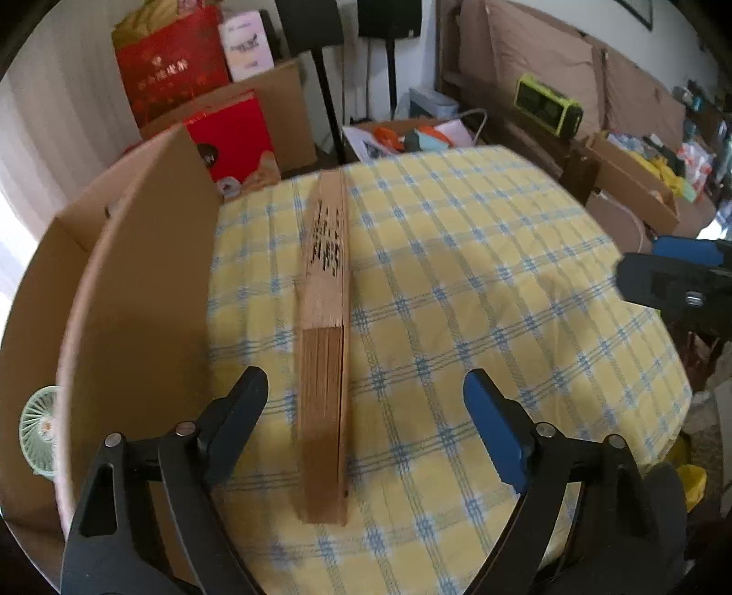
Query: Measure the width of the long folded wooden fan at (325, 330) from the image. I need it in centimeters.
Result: 3.4 cm
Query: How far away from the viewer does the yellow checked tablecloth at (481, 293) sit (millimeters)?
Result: 194 mm
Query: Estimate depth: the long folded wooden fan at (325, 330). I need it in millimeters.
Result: 177 mm
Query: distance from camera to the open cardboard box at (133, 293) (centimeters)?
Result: 11.5 cm
